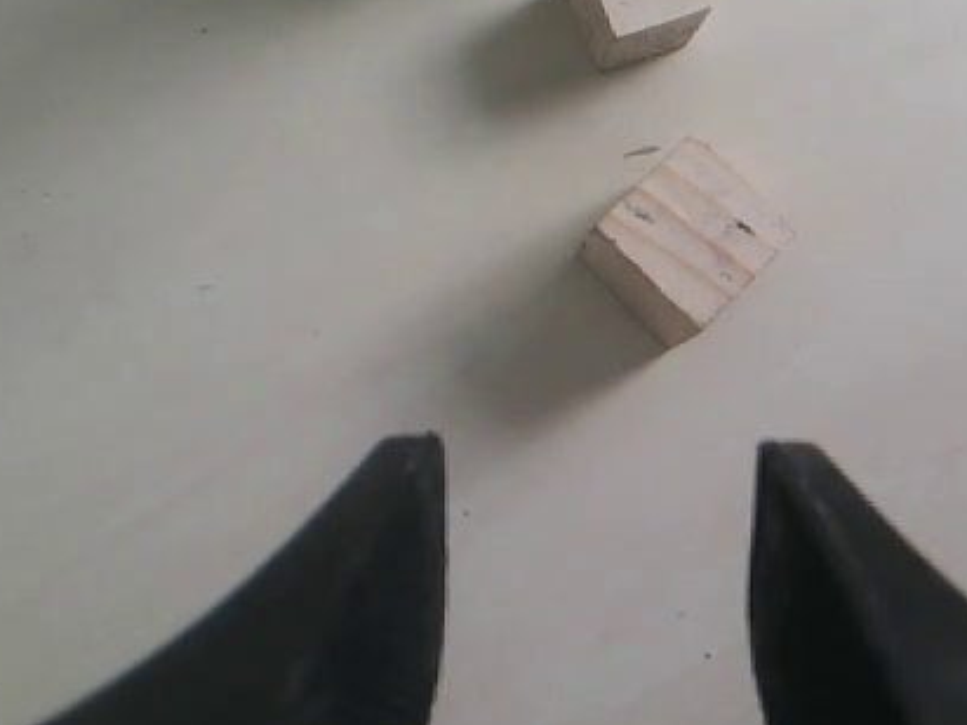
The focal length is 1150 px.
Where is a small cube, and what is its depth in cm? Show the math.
Position in the image: (690, 234)
Edge pixels: (625, 302), (745, 182)
Size in the image = sqrt((745 - 625)**2 + (302 - 182)**2) = 170 px
Actual size ~ 6.0 cm
Depth = focal length * actual size / size in the image = 1150 * 6.0 / 170 = 40.6 cm
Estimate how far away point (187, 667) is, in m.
0.075
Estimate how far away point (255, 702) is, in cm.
7.0
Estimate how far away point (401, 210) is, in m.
0.419
